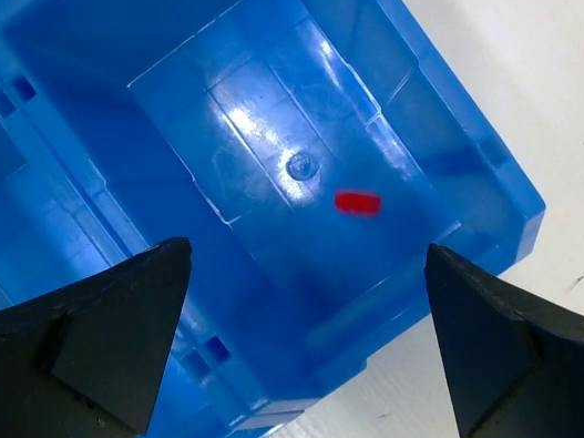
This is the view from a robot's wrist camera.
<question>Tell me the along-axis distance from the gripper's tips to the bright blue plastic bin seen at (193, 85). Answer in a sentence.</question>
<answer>The bright blue plastic bin lies ahead of the gripper tips, along the gripper axis, by 15.7 cm.</answer>
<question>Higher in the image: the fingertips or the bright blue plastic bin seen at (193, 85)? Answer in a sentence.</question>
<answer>In the image, the bright blue plastic bin seen at (193, 85) appears higher than the fingertips.</answer>
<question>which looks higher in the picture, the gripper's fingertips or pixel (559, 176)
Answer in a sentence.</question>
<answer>In the picture, pixel (559, 176) appears higher than the gripper's fingertips.</answer>
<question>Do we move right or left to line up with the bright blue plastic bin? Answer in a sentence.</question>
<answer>The bright blue plastic bin lies to the gripper's left.</answer>
